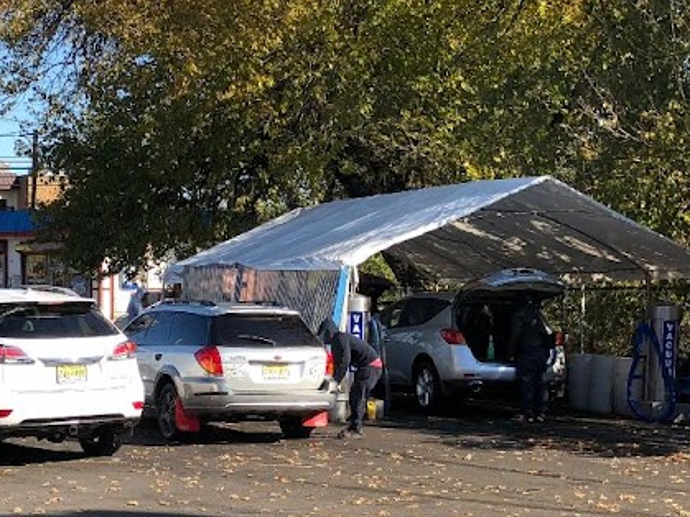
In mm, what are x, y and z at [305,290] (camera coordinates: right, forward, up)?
(-539, 20340, -437)

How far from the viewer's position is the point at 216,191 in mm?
29622

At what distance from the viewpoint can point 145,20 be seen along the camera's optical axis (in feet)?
92.8

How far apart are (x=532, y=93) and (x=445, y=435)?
16.8 feet

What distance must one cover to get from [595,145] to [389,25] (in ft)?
19.8

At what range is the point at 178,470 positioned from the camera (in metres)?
14.4

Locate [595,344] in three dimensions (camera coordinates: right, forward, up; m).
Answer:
(3.94, 23.91, -1.37)

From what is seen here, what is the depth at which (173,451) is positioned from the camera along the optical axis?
52.8 ft

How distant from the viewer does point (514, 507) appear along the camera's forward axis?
1203cm

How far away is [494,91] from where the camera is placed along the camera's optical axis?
2141 centimetres

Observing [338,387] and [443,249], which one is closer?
[338,387]

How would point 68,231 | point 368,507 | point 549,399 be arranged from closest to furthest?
point 368,507
point 549,399
point 68,231

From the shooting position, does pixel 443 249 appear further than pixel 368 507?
Yes

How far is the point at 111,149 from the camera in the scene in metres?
29.0

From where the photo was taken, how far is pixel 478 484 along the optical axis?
13.4 meters

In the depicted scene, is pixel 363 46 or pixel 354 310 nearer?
pixel 354 310

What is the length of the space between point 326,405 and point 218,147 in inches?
446

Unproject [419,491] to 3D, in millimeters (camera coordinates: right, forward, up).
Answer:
(638, 12907, -2009)

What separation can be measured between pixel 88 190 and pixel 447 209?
11.7 meters

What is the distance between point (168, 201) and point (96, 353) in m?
15.3

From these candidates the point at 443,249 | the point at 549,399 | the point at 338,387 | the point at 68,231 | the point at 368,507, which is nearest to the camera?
the point at 368,507

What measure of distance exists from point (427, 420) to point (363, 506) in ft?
28.1

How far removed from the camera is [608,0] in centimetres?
1949
